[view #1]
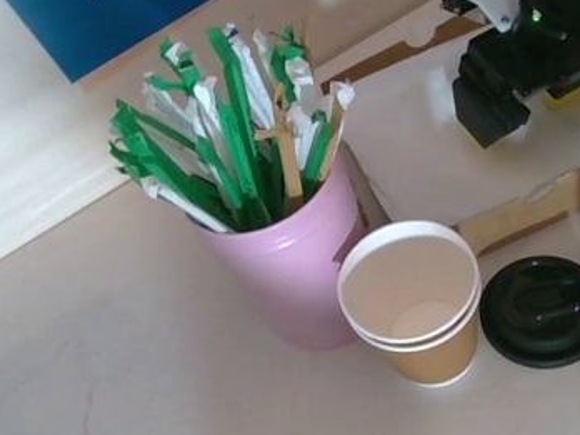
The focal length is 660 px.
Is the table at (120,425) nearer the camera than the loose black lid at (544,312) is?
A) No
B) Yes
A)
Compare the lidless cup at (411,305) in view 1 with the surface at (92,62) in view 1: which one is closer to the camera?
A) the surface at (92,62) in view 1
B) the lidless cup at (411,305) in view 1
B)
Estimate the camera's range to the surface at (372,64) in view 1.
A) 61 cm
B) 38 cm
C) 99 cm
A)
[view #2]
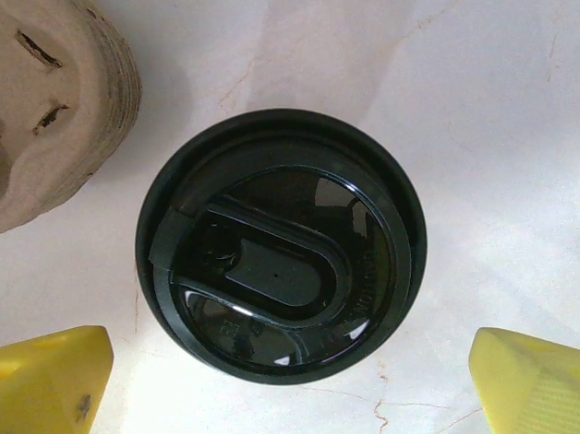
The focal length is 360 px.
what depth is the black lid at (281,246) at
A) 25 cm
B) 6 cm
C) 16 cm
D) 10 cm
D)
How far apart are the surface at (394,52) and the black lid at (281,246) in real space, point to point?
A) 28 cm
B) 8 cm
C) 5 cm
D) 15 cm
D)
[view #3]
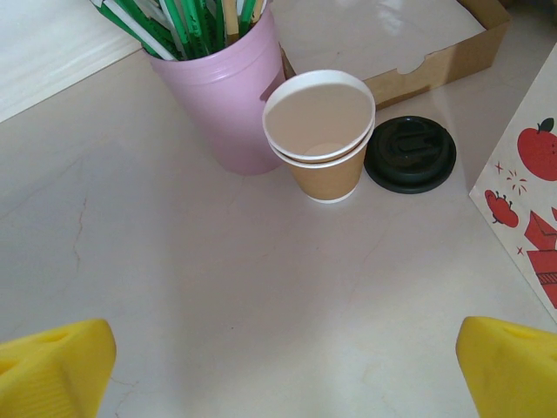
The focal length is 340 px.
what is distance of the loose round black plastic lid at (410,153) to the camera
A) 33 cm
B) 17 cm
A)
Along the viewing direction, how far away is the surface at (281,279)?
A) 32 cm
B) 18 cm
A)
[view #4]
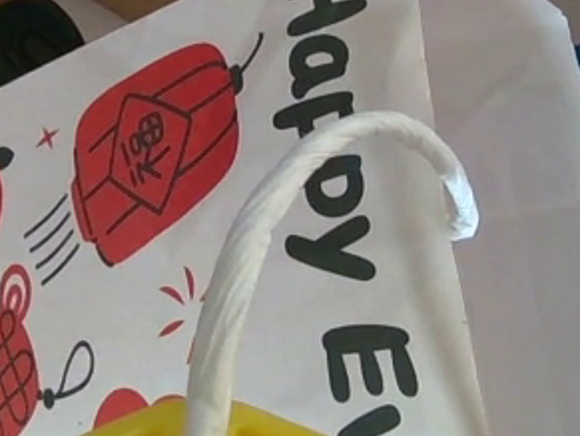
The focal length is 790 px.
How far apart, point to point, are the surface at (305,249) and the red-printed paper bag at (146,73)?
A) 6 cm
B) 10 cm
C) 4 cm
A)
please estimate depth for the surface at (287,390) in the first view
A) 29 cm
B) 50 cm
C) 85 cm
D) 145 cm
B)
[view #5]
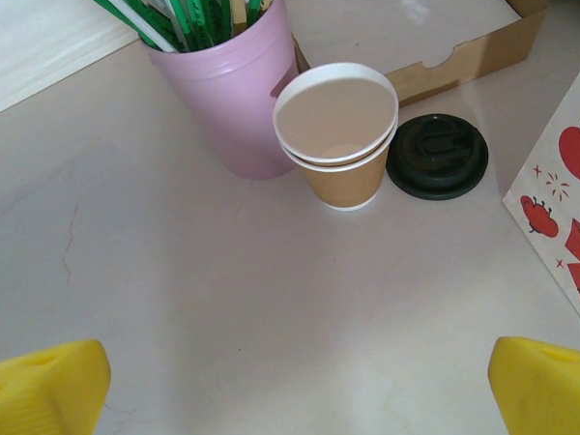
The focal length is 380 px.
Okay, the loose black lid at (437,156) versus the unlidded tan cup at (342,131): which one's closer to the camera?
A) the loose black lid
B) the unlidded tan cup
B)
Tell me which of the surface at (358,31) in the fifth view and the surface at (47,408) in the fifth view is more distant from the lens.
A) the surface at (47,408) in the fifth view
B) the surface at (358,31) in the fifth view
B)
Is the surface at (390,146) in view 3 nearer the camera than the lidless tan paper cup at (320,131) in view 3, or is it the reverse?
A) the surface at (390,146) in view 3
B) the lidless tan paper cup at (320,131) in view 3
B)
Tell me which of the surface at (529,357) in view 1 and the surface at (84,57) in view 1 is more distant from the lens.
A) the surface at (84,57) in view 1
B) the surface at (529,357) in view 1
A)
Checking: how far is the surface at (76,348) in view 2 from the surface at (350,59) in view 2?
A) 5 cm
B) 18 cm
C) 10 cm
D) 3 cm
B)
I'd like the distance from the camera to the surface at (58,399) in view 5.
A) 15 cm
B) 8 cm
B)
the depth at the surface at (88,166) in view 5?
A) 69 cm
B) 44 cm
B)
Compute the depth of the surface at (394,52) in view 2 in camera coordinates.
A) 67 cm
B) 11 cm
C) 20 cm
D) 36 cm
C)
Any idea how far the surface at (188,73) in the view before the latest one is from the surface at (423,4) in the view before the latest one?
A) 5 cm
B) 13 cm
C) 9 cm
A)
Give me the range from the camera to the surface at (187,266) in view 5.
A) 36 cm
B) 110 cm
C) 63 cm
A)
